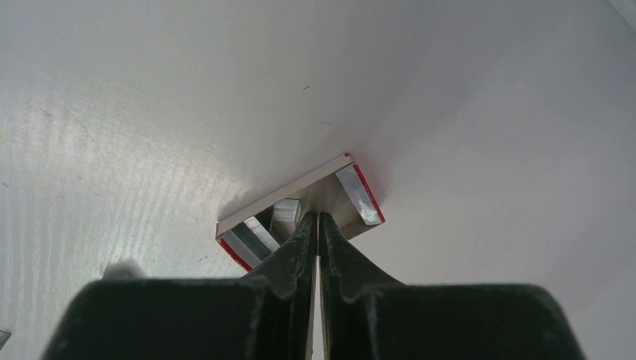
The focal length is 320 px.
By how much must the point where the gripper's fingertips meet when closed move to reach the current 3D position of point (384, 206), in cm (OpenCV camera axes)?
(3.3, -0.4, 0.8)

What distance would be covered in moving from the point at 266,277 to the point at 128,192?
84mm

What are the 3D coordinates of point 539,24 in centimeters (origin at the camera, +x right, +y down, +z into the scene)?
(8.4, -6.0, 12.2)

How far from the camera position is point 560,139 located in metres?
0.156

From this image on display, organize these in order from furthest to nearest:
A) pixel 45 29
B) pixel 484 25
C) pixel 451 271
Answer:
1. pixel 451 271
2. pixel 484 25
3. pixel 45 29

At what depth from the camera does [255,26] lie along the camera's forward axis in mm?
105

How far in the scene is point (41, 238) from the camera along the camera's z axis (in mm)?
132

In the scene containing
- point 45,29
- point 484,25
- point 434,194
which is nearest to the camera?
point 45,29

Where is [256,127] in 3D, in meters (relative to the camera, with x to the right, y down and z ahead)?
(-0.025, -0.020, 0.124)

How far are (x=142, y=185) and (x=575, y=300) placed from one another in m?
0.310

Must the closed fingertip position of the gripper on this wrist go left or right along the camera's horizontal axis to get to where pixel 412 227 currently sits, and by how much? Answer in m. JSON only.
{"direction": "right", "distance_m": 0.050}

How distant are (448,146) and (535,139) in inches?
1.81

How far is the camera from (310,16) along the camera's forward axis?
0.106 meters

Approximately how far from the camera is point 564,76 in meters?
0.136

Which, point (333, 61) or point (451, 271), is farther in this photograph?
point (451, 271)

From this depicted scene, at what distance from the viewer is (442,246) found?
0.599 ft

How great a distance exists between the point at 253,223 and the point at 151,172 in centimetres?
4.6

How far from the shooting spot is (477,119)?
14.0 cm

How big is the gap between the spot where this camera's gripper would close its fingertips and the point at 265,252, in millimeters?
30

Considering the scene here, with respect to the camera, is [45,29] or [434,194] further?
[434,194]

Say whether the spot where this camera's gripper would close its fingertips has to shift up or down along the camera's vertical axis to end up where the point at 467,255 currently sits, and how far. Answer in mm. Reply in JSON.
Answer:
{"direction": "down", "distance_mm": 28}

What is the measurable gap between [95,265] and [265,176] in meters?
0.089

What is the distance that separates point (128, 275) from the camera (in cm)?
15.2

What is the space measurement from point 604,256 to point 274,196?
23.7 cm

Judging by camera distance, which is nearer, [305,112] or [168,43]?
[168,43]

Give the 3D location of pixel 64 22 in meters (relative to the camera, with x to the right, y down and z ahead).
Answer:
(-0.077, -0.047, 0.095)

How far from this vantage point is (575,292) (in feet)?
0.791
